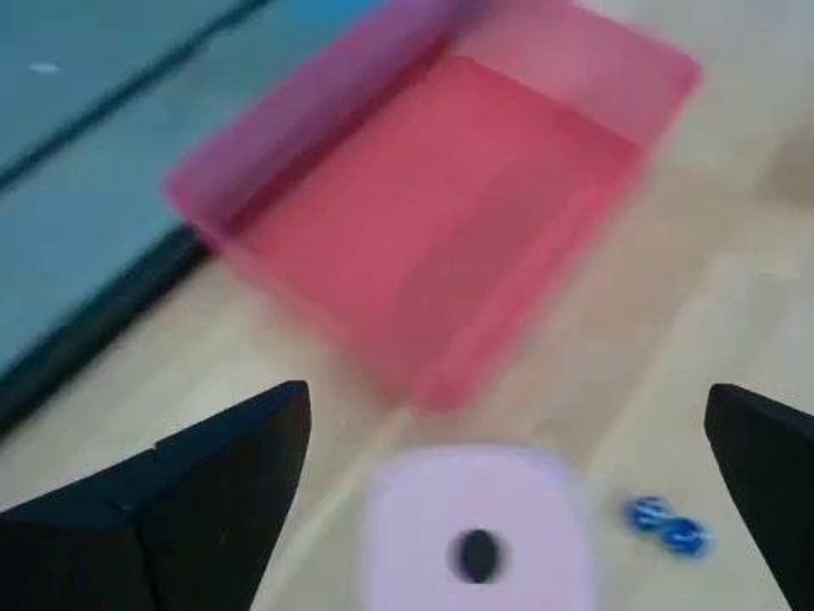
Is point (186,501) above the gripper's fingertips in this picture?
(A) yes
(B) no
(B)
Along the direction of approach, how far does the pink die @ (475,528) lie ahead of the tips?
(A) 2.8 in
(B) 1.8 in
(B)
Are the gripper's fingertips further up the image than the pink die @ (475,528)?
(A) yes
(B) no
(A)
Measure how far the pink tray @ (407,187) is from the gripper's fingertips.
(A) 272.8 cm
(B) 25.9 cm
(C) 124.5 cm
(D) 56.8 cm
(B)
